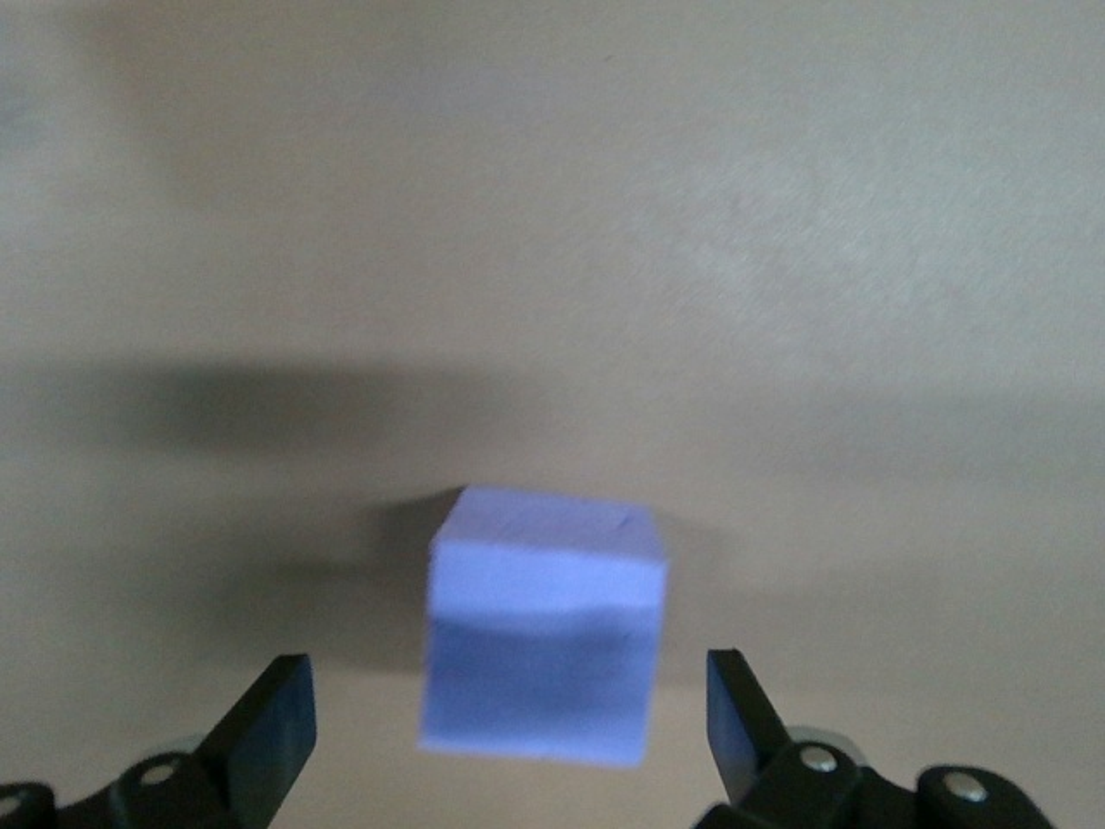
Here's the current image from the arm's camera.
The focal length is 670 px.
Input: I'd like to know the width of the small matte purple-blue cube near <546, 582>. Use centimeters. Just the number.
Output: 5.7
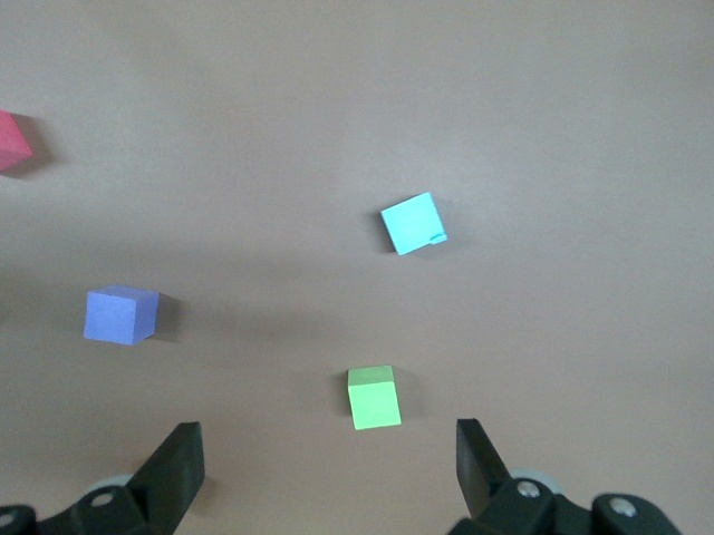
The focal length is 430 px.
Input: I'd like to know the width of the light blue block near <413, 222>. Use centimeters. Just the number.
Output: 6.4
